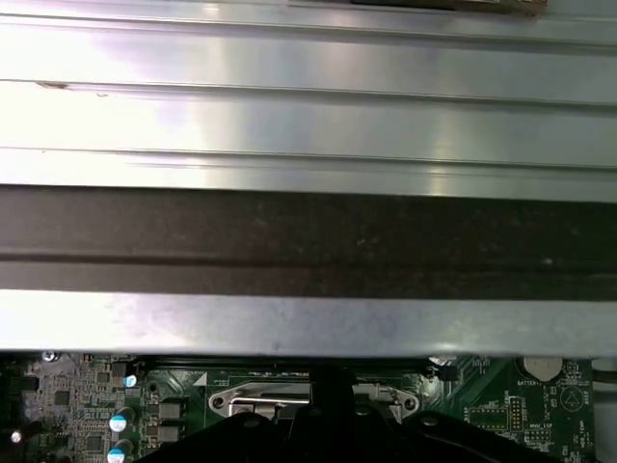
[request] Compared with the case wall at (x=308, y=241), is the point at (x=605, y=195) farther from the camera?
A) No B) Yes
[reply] B
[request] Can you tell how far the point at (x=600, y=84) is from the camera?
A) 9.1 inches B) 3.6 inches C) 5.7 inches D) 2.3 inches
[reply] A
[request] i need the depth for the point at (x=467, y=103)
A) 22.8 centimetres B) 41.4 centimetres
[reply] A
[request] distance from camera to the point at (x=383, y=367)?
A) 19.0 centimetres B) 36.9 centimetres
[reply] A
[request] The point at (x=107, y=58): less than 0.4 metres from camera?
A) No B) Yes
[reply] B
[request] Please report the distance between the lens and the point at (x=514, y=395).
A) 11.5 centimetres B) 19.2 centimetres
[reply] B
